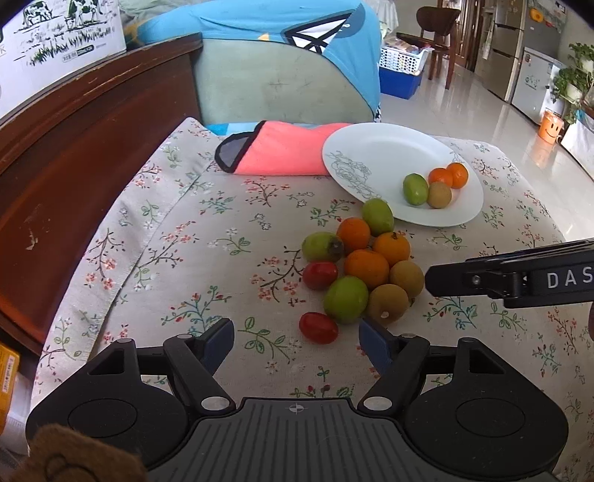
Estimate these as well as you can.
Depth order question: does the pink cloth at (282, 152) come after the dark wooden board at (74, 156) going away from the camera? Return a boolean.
True
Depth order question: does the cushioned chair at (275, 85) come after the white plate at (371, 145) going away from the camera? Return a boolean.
True
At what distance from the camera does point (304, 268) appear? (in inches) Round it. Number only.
9
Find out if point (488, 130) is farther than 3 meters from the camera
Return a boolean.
False
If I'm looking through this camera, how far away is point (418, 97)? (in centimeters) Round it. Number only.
158
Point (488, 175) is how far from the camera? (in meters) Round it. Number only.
0.34
